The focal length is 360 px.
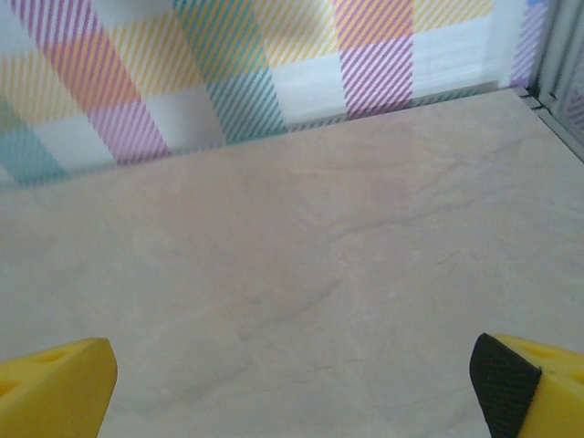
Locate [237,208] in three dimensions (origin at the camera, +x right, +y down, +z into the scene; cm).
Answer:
(-5.5, -1.3, 39.6)

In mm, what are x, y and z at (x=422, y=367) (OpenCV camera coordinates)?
(92, 100, 242)

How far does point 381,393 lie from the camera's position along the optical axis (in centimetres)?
23.7

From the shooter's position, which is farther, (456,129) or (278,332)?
(456,129)

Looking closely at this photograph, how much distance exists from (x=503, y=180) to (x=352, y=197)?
142 millimetres

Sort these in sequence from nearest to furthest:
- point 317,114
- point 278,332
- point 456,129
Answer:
point 278,332
point 456,129
point 317,114

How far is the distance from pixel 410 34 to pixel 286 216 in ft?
0.879

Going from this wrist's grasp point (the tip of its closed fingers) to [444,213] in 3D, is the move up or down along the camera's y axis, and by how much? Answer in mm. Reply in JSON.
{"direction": "up", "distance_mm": 42}

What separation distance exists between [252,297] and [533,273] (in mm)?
223

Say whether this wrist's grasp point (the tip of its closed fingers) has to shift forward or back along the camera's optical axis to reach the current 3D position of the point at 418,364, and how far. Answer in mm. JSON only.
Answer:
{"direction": "forward", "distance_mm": 151}

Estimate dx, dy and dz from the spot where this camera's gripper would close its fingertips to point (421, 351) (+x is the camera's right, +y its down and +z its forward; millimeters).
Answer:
(92, 57, 156)

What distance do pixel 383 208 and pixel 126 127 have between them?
1.222 ft

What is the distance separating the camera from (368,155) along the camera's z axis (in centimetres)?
40.8

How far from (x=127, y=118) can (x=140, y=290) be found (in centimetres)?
26.4

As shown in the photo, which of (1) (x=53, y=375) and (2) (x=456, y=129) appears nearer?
(1) (x=53, y=375)

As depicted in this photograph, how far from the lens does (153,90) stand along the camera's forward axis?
46.3 centimetres

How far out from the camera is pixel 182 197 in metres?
0.434

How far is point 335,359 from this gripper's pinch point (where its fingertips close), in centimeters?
18.2

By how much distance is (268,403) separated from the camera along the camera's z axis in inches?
9.79

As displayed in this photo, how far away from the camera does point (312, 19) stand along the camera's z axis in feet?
1.342

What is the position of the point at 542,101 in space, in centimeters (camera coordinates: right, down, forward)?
(30.9, -14.4, 43.1)

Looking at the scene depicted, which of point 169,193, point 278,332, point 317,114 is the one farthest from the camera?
point 317,114

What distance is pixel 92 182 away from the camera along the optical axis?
50.9cm

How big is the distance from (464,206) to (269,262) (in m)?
0.186

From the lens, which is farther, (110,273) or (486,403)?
(110,273)

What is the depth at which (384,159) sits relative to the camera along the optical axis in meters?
0.398

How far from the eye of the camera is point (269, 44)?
42.7cm
